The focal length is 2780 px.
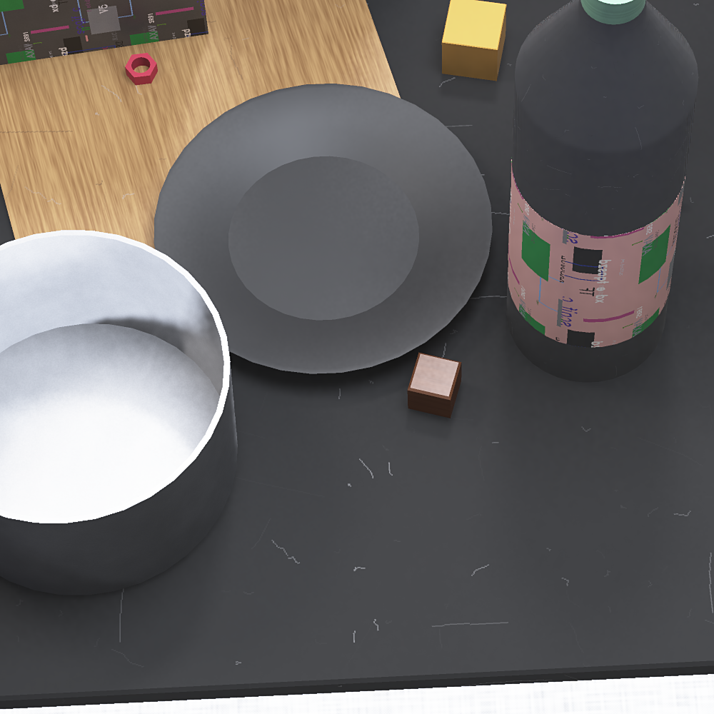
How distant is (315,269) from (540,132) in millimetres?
257

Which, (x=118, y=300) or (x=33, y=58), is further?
(x=33, y=58)

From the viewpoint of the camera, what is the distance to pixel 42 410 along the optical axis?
151.2cm

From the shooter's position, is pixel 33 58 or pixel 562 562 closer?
pixel 562 562

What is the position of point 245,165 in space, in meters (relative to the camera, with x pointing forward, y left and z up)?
(1.578, 0.063, 0.109)

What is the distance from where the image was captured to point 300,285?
154.5 centimetres

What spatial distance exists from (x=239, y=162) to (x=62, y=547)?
0.922 ft

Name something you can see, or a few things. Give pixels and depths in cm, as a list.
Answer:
- nut (141, 61): 162.0 cm
- block (473, 38): 158.9 cm

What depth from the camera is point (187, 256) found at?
154.5 cm

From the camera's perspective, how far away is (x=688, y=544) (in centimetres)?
147.0

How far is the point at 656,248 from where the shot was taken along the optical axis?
141.4 centimetres

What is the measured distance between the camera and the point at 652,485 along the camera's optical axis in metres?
1.487

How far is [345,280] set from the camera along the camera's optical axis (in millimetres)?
1545

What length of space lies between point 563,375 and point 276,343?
0.158 metres

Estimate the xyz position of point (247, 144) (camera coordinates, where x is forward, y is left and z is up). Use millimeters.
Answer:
(1581, 62, 121)

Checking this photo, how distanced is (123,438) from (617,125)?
0.352m

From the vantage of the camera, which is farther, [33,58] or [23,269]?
[33,58]

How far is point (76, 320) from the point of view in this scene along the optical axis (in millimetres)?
1534
